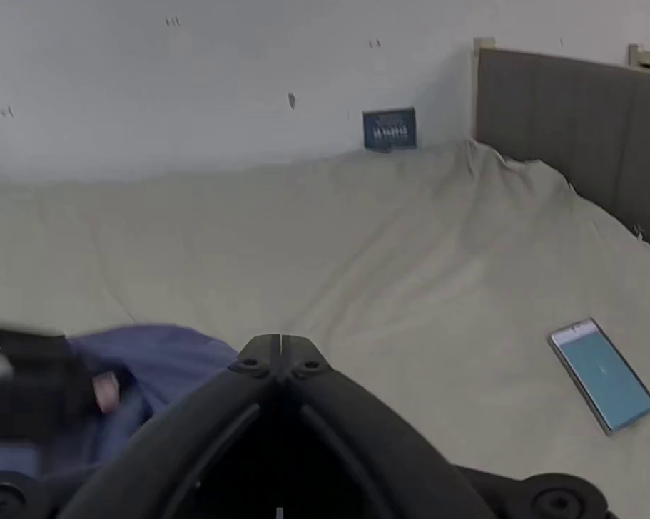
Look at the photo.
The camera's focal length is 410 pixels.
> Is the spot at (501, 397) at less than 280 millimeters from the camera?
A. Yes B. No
B
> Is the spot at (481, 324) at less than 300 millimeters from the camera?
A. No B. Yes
A
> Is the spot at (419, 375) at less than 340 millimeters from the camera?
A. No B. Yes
A
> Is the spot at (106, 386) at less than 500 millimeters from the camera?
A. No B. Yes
B
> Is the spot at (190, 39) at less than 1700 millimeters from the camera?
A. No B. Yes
B
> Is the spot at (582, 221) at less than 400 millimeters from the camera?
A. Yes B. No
B
